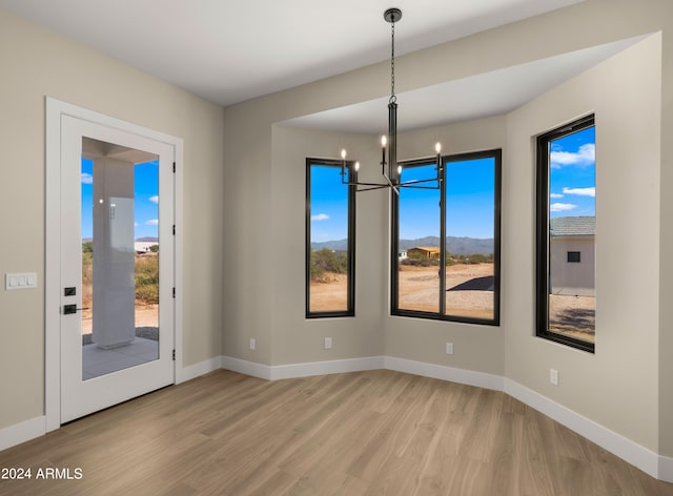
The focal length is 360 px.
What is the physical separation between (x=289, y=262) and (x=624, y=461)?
3.16 meters

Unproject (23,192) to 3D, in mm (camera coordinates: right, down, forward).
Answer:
(-2257, -398, 2592)

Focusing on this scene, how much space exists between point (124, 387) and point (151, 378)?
27cm

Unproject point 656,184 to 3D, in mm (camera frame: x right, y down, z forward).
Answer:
(2002, -398, 2246)

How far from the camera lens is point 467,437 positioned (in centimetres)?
269

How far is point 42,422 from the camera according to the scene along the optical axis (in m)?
2.66

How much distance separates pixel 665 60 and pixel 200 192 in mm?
3973

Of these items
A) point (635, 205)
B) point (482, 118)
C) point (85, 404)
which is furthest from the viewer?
point (482, 118)

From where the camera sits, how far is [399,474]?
224 cm

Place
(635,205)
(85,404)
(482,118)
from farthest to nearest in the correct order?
1. (482,118)
2. (85,404)
3. (635,205)

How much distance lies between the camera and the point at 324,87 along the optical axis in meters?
3.51

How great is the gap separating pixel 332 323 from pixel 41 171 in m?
2.94

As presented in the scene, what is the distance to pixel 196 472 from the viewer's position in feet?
7.36

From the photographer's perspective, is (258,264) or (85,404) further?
(258,264)

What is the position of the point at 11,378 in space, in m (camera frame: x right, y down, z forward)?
(-2.27, 0.91, 2.51)

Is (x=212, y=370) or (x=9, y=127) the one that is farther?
(x=212, y=370)

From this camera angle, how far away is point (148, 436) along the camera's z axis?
2674 millimetres

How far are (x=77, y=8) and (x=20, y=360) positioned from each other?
8.23ft

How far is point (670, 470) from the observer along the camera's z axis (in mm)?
2193

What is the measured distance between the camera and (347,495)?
204cm

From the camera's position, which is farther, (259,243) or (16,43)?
(259,243)

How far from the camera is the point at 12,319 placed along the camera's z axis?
99.3 inches

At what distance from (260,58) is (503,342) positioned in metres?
3.51
